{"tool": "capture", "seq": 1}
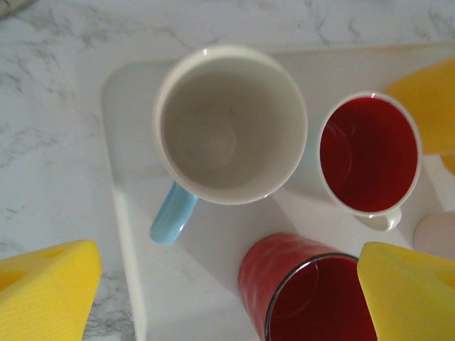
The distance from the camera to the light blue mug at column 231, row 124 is 9.4 in.
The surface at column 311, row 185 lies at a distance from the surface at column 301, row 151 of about 2.1 in.
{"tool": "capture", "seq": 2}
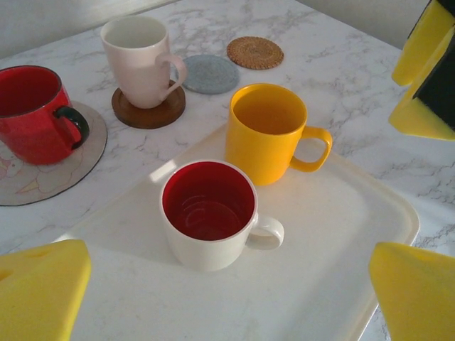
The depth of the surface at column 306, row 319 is 10.2 in.
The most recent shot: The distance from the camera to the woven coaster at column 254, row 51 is 20.6 in.
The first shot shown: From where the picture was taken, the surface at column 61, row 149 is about 8.7 in away.
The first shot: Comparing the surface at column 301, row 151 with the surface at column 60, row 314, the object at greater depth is the surface at column 301, row 151.
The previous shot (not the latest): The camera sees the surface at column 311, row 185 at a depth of 7.7 in.
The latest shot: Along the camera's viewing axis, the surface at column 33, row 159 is 12.9 in out.
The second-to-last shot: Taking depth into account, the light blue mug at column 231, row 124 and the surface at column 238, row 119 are 0.6 in apart.
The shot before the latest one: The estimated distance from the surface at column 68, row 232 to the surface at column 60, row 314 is 6.6 in.
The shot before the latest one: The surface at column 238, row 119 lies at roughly 8.9 in from the camera.
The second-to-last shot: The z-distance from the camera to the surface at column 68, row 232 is 8.7 in.
